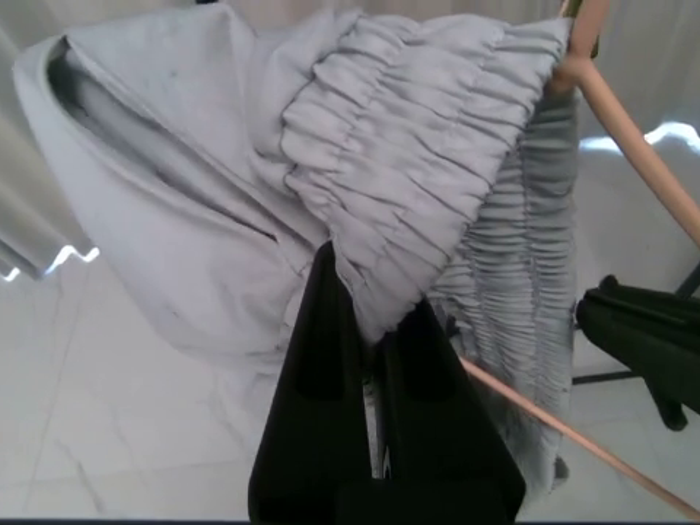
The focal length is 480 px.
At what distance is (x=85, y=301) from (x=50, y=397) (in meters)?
0.35

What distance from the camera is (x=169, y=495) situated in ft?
3.95

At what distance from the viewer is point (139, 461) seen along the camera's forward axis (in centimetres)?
126.5

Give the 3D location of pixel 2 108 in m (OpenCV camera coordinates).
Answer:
(-0.926, -0.411, 1.180)

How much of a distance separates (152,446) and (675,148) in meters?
1.86

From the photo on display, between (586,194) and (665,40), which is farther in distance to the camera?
(586,194)

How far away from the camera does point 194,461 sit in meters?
1.25

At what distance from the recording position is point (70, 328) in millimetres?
1555

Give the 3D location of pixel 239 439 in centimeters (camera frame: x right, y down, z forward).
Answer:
(-30.1, 48.3, 126.2)

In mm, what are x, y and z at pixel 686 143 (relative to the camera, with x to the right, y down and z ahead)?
(1074, -382, 1590)

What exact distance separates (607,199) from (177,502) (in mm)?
1541

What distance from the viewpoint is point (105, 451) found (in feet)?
4.25

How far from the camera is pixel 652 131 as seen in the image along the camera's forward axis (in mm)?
1554

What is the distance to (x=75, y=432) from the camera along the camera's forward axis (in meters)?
1.34

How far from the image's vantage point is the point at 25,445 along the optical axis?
52.59 inches

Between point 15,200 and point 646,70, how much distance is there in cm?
194.1

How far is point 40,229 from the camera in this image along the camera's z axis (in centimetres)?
158.1

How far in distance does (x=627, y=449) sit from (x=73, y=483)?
1426 mm

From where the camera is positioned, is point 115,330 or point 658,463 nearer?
point 658,463

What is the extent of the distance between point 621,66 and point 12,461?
207.3cm
